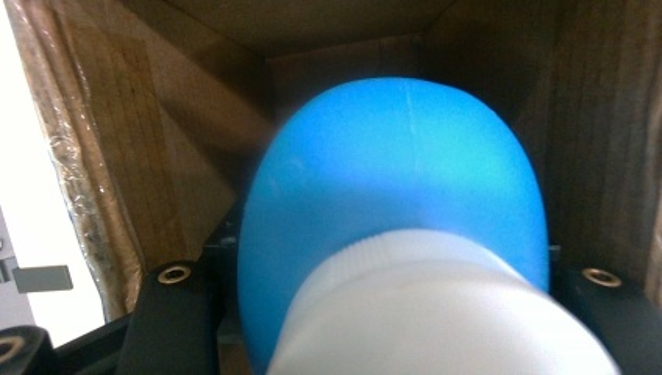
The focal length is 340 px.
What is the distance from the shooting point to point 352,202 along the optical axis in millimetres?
74

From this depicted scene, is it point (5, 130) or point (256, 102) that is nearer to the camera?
point (256, 102)

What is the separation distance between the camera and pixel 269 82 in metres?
0.20

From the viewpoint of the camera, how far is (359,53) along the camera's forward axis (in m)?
0.20

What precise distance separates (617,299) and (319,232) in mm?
64

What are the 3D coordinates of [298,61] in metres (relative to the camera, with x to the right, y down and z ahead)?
(-0.019, -0.075, 0.202)

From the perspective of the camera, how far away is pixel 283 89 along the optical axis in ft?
0.67

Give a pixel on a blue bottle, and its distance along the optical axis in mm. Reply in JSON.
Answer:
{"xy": [391, 203], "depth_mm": 73}

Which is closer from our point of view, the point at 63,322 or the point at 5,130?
the point at 5,130

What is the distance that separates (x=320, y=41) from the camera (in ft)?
0.60

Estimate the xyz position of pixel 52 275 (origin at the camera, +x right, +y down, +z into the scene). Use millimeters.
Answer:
(-220, 69, 266)

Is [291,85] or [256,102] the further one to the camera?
[291,85]

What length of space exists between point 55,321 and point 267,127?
252 millimetres

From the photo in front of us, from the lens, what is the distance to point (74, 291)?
0.27m

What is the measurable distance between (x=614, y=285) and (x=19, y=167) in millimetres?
343

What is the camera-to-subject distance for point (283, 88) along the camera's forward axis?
0.20 meters

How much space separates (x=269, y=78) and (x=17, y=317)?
0.29 metres

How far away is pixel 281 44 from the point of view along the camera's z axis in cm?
17.7
